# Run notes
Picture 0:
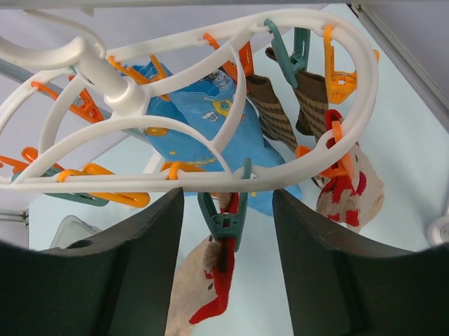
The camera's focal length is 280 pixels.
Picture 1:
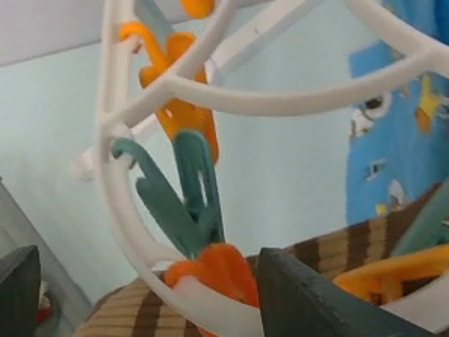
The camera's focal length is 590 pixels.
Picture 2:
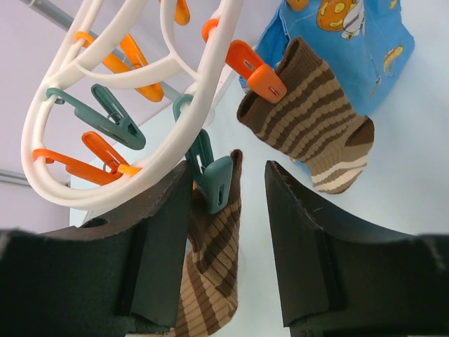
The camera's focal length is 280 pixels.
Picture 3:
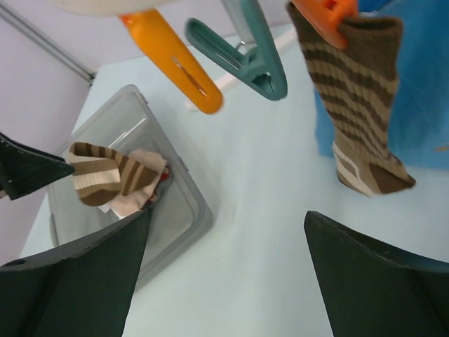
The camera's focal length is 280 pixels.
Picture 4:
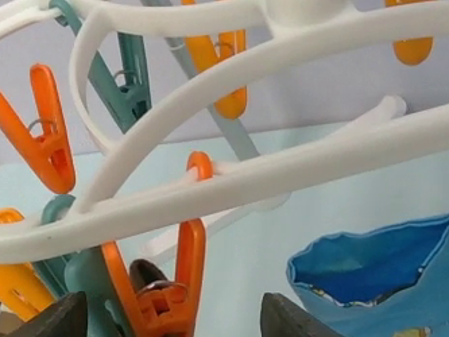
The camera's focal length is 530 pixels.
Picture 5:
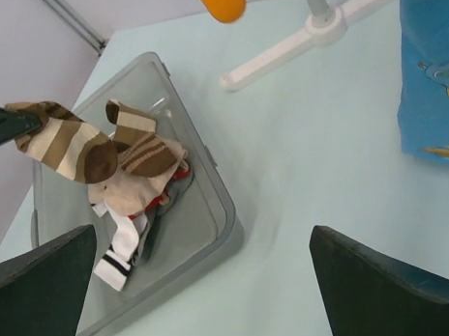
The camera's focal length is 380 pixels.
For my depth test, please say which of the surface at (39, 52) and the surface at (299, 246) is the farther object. the surface at (39, 52)
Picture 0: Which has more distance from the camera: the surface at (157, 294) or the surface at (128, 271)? the surface at (157, 294)
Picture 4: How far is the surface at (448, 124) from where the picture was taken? 6 inches
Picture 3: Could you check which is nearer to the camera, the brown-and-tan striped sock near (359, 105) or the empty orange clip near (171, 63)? the empty orange clip
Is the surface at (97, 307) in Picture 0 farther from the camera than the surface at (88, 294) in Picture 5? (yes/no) no
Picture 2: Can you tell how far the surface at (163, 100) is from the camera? 25 inches
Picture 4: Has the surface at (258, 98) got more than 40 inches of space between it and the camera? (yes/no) no
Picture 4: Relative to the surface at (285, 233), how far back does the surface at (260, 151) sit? 4 inches
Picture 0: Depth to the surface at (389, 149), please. 19 inches
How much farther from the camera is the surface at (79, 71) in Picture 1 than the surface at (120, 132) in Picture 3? 5 inches
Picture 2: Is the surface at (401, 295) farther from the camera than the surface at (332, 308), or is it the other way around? the surface at (332, 308)
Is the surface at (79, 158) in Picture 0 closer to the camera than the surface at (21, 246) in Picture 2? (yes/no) no
